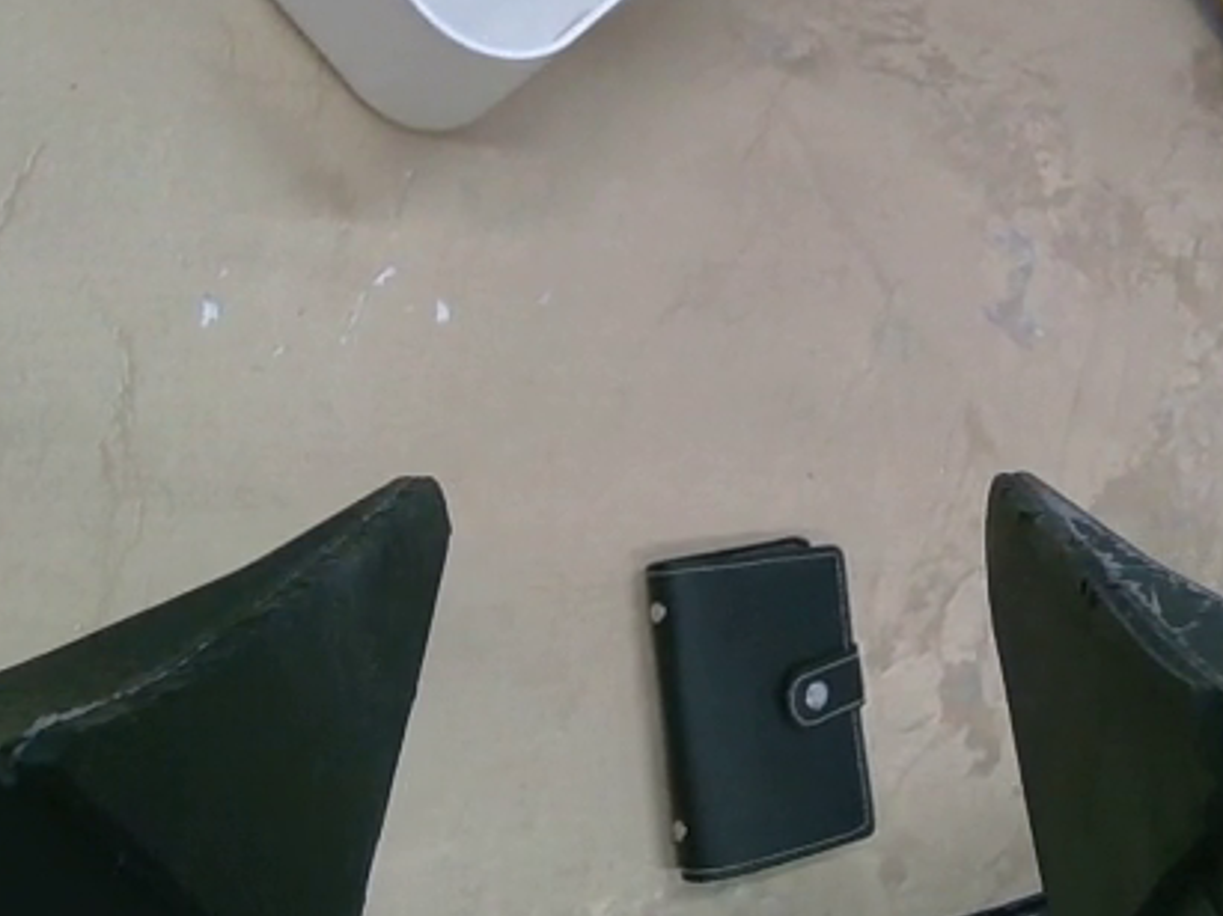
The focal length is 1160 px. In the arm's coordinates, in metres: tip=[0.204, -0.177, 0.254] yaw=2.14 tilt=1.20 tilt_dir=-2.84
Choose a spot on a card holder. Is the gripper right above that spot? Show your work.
Card holder: pixel (757, 661)
Spot straight below the gripper: (279, 582)
Error right in the image ≈ 0.159 m
Error up in the image ≈ -0.022 m
Image right, in the arm's axes = (cos(yaw), sin(yaw)) = (cos(2.14), sin(2.14)) = (-0.539, 0.842)
Image up, in the arm's axes = (-sin(yaw), cos(yaw)) = (-0.842, -0.539)
Move = error right · image right + error up · image up = 0.159 · (-0.539, 0.842) + (-0.022) · (-0.842, -0.539) = (-0.067, 0.146) m
Goal = tip + move = (0.204, -0.177) + (-0.067, 0.146) = (0.137, -0.031) m
Length of the move = √((-0.067)² + 0.146²) = 0.161 m
Lined up (within 0.02 m)? 0.161 ≥ 0.02, so no
